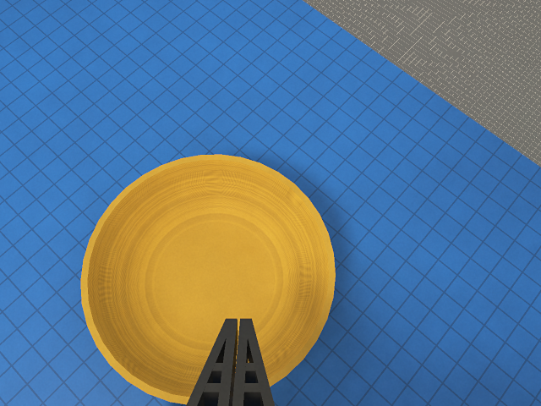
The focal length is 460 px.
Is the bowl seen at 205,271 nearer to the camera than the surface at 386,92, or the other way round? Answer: The bowl seen at 205,271.
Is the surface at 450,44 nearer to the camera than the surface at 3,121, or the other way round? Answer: The surface at 3,121.
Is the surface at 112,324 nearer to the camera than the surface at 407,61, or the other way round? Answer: The surface at 112,324.
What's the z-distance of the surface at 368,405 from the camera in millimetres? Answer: About 215 millimetres.
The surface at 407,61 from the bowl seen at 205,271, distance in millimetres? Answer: About 1132 millimetres.
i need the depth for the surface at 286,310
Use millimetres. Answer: About 221 millimetres.
